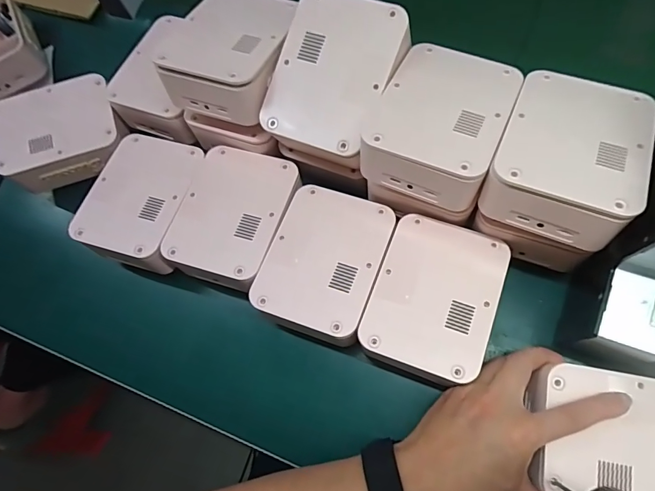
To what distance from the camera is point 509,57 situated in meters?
0.465

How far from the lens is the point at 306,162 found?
40.2cm

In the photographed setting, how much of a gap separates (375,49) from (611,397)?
0.319 meters

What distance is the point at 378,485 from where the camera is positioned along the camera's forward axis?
275mm

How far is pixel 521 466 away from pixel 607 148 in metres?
0.226

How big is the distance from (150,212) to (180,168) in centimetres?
5.2

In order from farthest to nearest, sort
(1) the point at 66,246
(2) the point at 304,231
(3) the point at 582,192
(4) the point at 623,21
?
(1) the point at 66,246, (4) the point at 623,21, (2) the point at 304,231, (3) the point at 582,192

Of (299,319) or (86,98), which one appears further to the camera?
(86,98)

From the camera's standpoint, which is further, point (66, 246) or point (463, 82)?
point (66, 246)

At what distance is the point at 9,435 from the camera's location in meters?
0.834

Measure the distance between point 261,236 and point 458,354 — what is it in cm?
19.6

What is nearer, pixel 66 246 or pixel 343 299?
pixel 343 299

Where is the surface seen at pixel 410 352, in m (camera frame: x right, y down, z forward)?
(0.066, 0.085, 0.317)

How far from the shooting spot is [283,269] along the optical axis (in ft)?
1.191

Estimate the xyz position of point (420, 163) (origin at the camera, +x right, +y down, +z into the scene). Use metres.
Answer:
(0.069, -0.059, 0.304)

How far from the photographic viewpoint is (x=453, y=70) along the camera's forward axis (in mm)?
343

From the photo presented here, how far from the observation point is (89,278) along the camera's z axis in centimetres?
78.3

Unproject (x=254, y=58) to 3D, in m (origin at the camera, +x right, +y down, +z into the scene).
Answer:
(-0.060, -0.158, 0.364)

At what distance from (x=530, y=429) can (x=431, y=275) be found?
5.22 inches

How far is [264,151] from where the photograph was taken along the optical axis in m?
0.415

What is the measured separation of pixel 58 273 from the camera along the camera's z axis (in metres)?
0.713

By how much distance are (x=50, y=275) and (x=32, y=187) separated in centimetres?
29.6

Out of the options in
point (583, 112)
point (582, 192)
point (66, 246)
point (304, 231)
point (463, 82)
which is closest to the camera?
point (582, 192)
